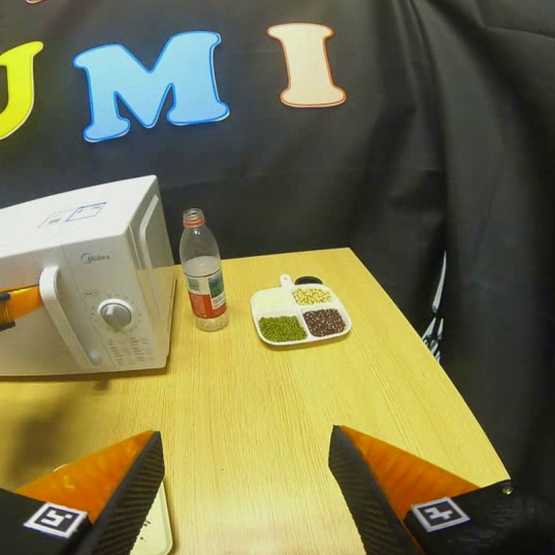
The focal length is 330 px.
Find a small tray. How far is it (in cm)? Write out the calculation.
Location: (274, 303)
Endpoints: (252, 316), (340, 301)
Size in the image = √((340 − 252)² + (316 − 301)²) = 89 px
Physical size ≈ 15.8 cm
Distance from the camera = focal length × physical size ÷ size in the image = 330 × 15.8 ÷ 89 = 58.6 cm
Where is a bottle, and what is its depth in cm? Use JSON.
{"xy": [201, 259], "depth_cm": 47.9}
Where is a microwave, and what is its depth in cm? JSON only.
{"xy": [77, 243], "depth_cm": 33.6}
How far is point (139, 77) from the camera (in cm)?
55.2
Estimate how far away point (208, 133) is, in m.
0.646
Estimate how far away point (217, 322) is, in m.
0.541
